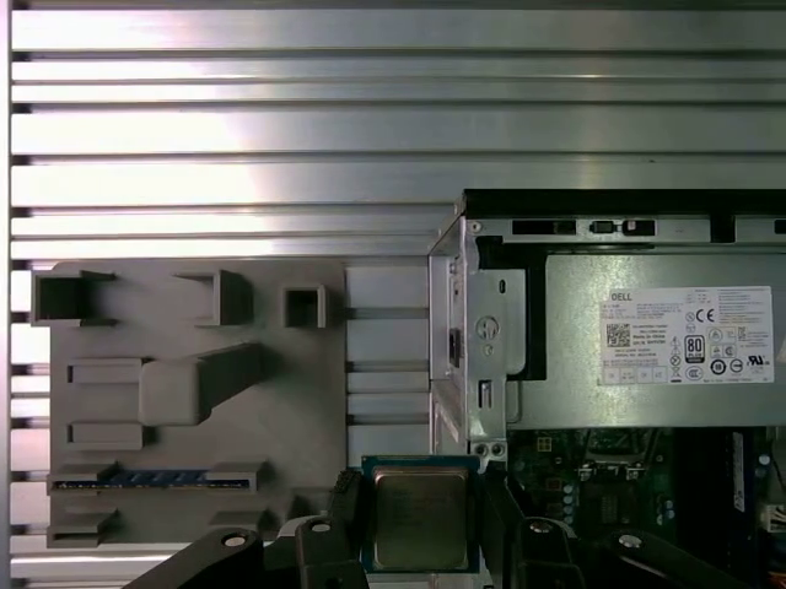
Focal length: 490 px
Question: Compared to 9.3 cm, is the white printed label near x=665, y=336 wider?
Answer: no

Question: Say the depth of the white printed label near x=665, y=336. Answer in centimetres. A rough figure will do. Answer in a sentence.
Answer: The camera's distance to the white printed label near x=665, y=336 comes out to 21 cm.

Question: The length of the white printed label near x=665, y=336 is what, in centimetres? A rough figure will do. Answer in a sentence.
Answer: Judging from the image, the white printed label near x=665, y=336 is about 8 cm long.

